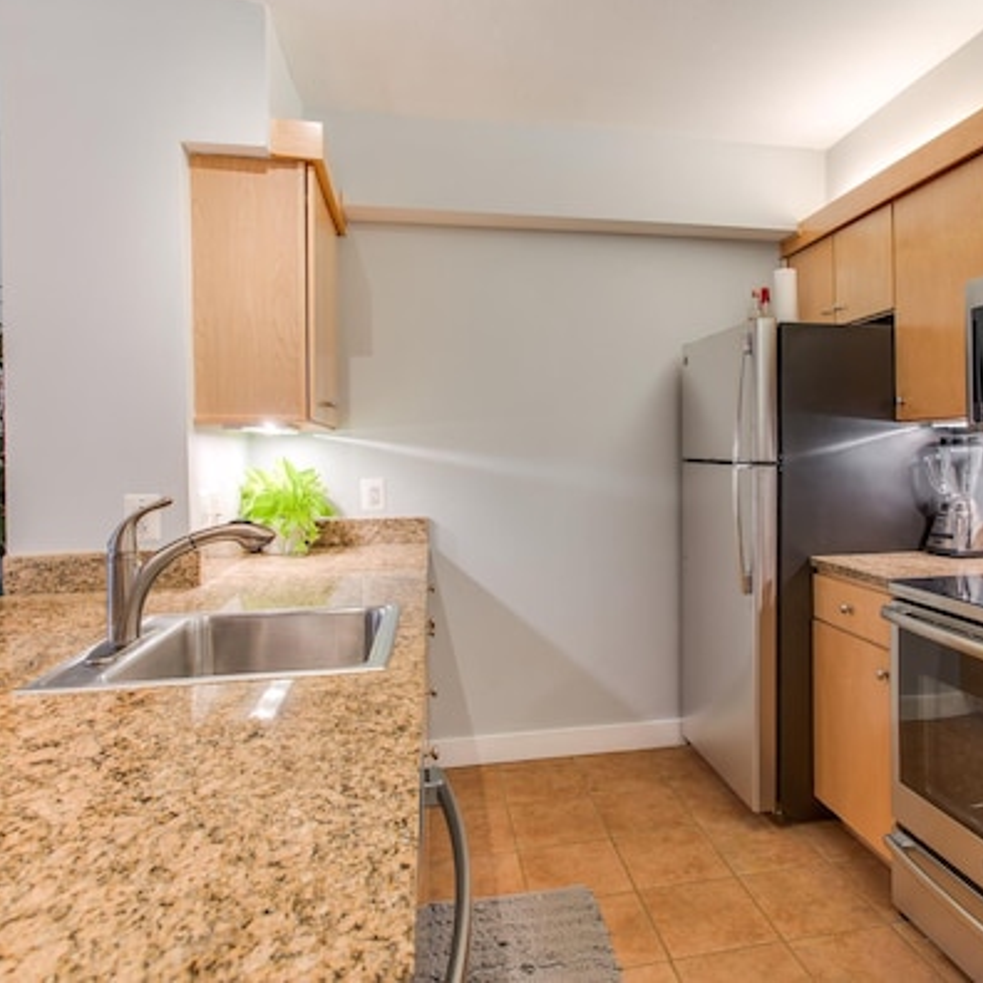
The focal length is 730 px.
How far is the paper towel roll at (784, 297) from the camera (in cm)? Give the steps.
Endpoints: (783, 267), (785, 321)
Real span ~ 21.7 cm
Span in the image = sqrt((785 - 783)**2 + (321 - 267)**2) = 54 px
Depth = focal length * real span / span in the image = 730 * 21.7 / 54 = 293.4 cm
